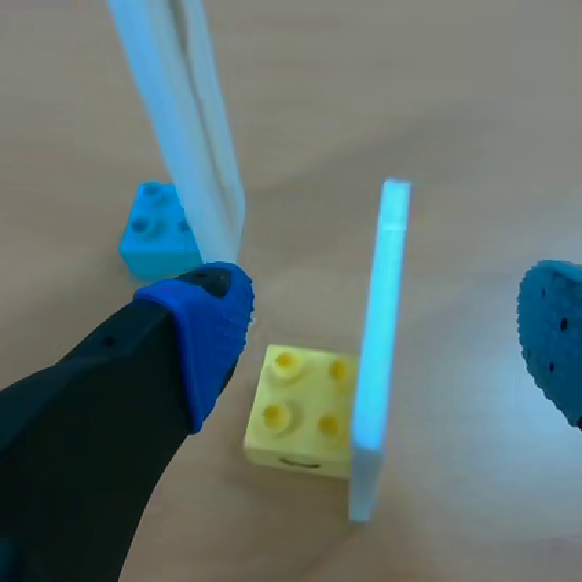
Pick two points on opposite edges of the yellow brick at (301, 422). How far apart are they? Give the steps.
Actual size ≈ 3.4 cm
Edge pixels: (295, 469), (312, 349)
Size in pixels = √((312 − 295)² + (469 − 349)²) = 121 px
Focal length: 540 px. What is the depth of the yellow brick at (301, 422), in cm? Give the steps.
Distance = focal length × actual size ÷ size in pixels = 540 × 3.4 ÷ 121 = 15.2 cm
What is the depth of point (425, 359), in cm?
18.1
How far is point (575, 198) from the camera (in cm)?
21.9
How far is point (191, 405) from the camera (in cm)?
10.9
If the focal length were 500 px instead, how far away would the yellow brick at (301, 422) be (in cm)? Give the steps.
Distance = focal length × actual size ÷ size in pixels = 500 × 3.4 ÷ 121 = 14.0 cm
